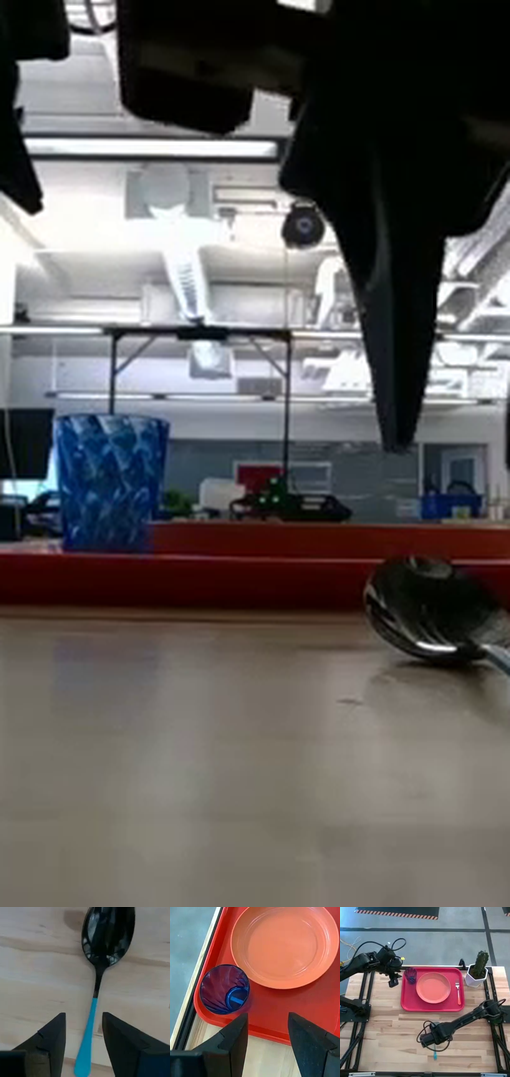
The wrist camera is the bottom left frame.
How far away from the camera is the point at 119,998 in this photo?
0.166 m

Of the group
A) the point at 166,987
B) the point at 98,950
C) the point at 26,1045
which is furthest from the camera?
the point at 166,987

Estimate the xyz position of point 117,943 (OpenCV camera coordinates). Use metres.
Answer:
(0.027, -0.041, 0.133)

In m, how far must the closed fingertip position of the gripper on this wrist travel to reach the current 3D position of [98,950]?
0.064

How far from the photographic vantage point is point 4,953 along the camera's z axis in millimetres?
156

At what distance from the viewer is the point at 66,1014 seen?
176mm

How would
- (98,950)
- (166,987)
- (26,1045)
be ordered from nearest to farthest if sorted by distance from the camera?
(26,1045), (98,950), (166,987)

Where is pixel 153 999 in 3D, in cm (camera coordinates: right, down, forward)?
(7.1, 0.8, 16.5)

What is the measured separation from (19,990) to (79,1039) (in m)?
0.093

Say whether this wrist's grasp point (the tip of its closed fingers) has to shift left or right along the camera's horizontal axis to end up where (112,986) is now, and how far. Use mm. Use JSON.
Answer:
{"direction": "right", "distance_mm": 27}

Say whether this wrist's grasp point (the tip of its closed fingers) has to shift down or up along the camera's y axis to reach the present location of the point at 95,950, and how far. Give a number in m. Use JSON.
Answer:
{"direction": "up", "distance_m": 0.056}

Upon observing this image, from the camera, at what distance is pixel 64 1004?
6.79 inches

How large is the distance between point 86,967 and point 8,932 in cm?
8.8

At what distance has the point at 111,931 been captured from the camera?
0.420 ft

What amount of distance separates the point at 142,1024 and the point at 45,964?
12.4 cm

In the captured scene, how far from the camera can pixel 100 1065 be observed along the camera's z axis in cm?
19.8

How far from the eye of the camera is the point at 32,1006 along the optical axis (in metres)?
0.176

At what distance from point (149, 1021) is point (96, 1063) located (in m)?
0.085

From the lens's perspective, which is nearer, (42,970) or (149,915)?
(149,915)

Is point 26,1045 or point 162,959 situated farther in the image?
point 162,959

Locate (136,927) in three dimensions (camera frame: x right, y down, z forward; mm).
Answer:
(46, -58, 142)

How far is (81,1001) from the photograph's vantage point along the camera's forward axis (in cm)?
17.0

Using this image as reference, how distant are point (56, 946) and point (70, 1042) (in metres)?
0.115

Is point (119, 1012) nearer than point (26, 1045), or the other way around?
point (26, 1045)

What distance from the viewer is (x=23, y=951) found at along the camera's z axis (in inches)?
6.08

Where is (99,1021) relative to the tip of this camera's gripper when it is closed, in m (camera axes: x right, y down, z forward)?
(0.015, 0.015, 0.067)

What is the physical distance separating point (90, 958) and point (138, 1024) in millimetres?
92
